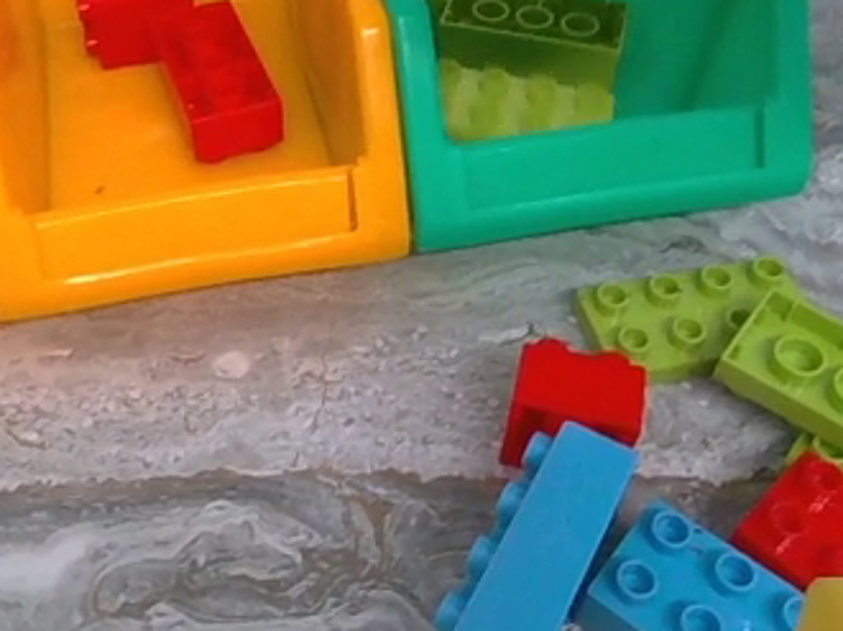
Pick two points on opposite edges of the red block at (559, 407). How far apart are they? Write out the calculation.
Physical span: about 3.2 cm
Edge pixels: (512, 398), (643, 424)
Apparent span = sqrt((643 - 512)^2 + (424 - 398)^2) = 134 px
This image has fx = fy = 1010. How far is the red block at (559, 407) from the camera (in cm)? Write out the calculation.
Distance from the camera = focal length * physical span / apparent span = 1010 * 3.2 / 134 = 24.1 cm
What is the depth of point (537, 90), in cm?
34.1
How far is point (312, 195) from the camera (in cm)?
28.4
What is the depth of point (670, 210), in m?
0.30
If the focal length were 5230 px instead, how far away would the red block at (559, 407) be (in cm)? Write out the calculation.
Distance from the camera = focal length * physical span / apparent span = 5230 * 3.2 / 134 = 124.9 cm
